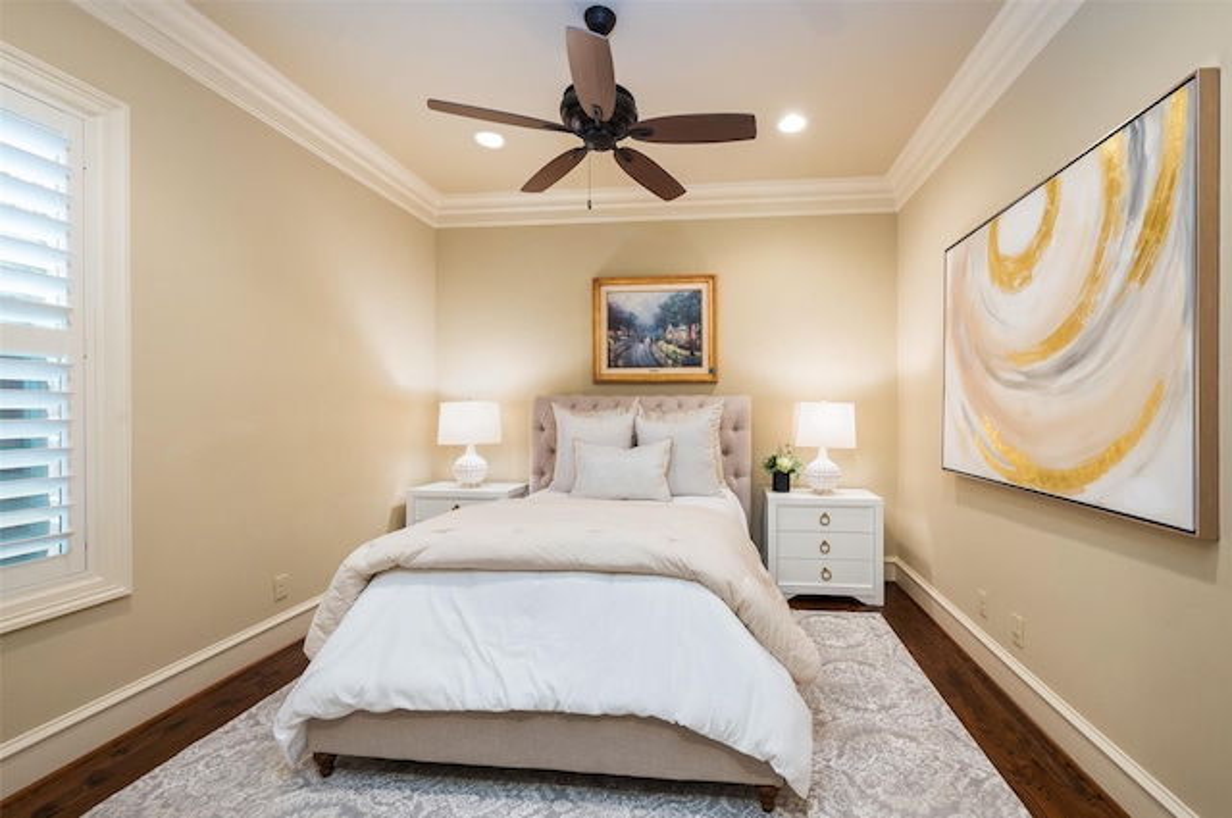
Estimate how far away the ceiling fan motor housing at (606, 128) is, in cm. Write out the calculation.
Opposite edges: (560, 116), (637, 116)
Real size ≈ 32.1 cm
Apparent size = 637 - 560 = 77 px
Focal length ≈ 560 px
Depth = focal length * real size / apparent size = 560 * 32.1 / 77 = 233.5 cm
